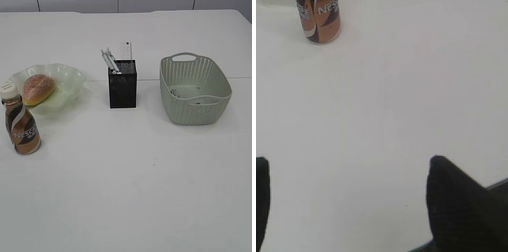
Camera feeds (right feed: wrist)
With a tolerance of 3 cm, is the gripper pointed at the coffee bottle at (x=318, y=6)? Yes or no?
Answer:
no
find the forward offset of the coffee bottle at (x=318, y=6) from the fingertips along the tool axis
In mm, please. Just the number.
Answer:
341
